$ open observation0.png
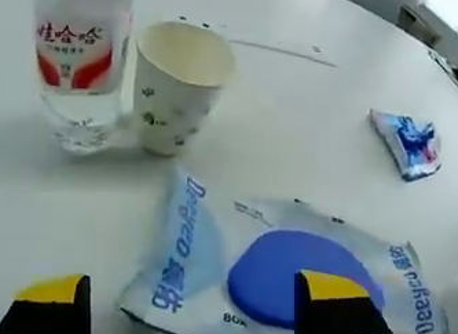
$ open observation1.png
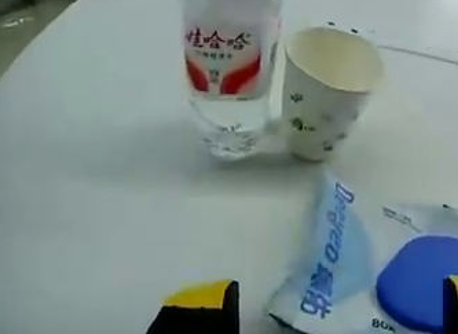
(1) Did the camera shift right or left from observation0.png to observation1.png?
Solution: left
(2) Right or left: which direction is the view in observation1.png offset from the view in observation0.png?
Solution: left
